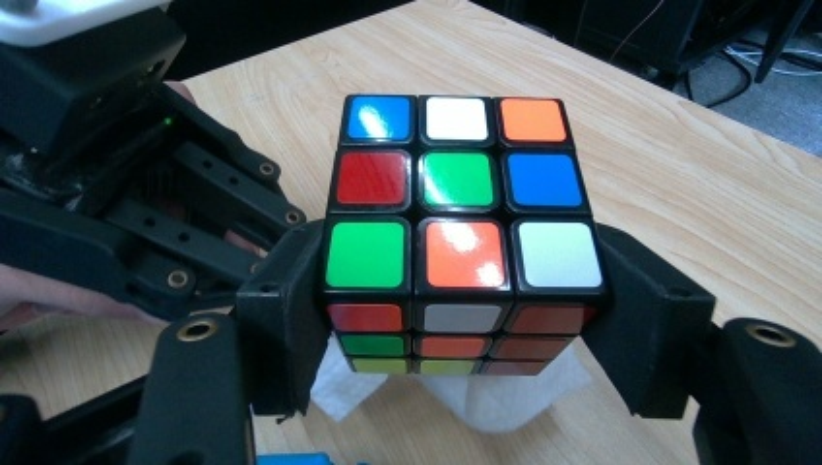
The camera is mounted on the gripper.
the colour cube near column 466, row 281 distance to camera = 7.1 centimeters
the colour cube near column 466, row 281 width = 4.9 centimeters
